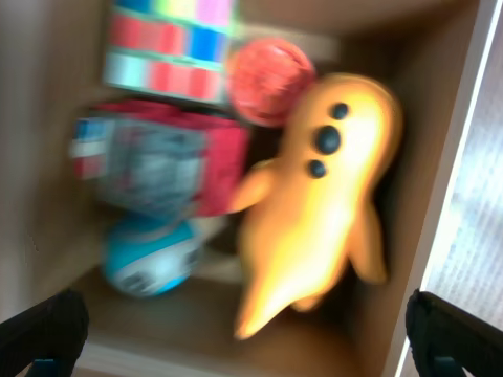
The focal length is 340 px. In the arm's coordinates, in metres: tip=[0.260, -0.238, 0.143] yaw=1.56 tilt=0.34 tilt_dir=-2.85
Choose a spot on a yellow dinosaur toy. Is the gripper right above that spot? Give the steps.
Yellow dinosaur toy: at (310, 225)
Where the gripper would land: (259, 227)
Error right in the picture ≈ 0.027 m
Error up in the picture ≈ 0.004 m
Picture right, in the arm's axes = (cos(yaw), sin(yaw)) = (cos(1.56), sin(1.56)) = (0.011, 1.000)
Picture up, in the arm's axes = (-sin(yaw), cos(yaw)) = (-1.000, 0.011)
Move = error right × picture right + error up × picture up = 0.027 × (0.011, 1.000) + 0.004 × (-1.000, 0.011) = (-0.004, 0.027) m
New position = tip + move = (0.260, -0.238) + (-0.004, 0.027) = (0.256, -0.211) m
Distance to move = √((-0.004)² + 0.027²) = 0.027 m
Lined up (within 0.02 m)? 0.027 ≥ 0.02, so no
